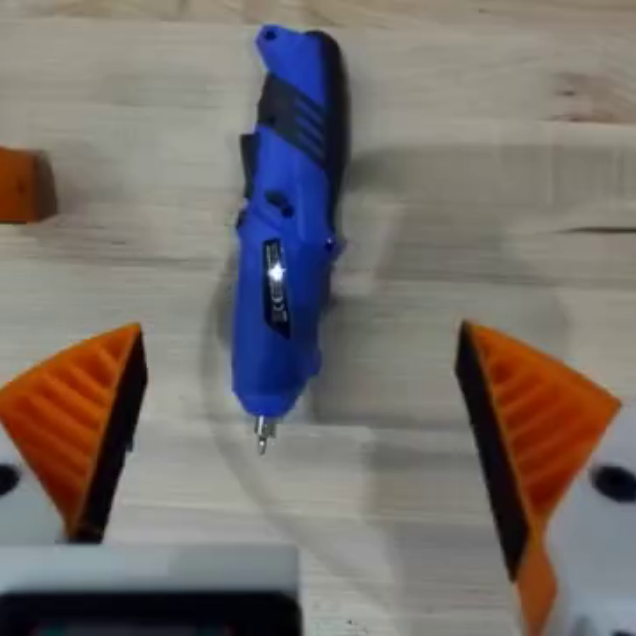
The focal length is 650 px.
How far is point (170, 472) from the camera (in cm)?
39.0
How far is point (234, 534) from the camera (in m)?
0.393
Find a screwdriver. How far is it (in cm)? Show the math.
Pixel: (288, 239)
Opposite edges: (237, 236), (339, 243)
Size in the image = sqrt((339 - 237)^2 + (243 - 236)^2) = 102 px
Physical size ≈ 5.4 cm
Depth = focal length * physical size / size in the image = 650 * 5.4 / 102 = 34.4 cm
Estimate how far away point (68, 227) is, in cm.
37.4
